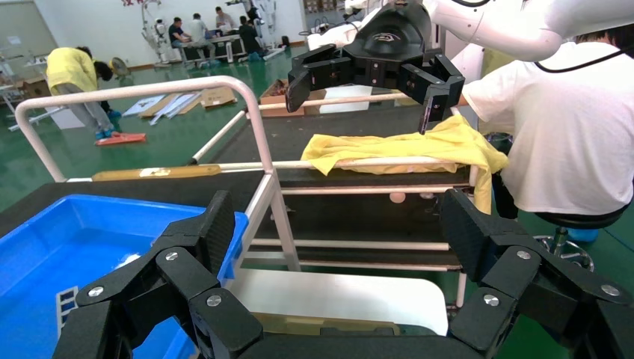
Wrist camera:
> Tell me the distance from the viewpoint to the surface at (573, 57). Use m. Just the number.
1.051
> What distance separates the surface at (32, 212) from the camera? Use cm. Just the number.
76.0
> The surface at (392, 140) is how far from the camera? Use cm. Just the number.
119.6
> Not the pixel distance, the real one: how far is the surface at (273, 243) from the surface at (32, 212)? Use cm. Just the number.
83.7
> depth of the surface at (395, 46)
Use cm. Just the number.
31.3
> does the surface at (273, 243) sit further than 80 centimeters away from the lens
yes
